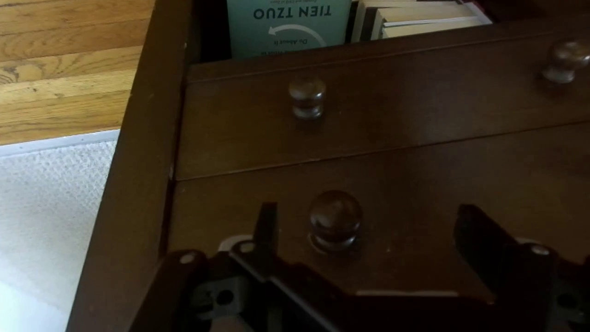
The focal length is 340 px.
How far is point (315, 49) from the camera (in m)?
0.299
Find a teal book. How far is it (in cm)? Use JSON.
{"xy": [277, 26], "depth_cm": 45.4}
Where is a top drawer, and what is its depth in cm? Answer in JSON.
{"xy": [435, 96], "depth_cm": 25.0}
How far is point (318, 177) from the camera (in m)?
0.211
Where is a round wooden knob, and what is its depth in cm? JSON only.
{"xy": [334, 209], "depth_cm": 17.2}
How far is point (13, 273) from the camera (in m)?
1.346
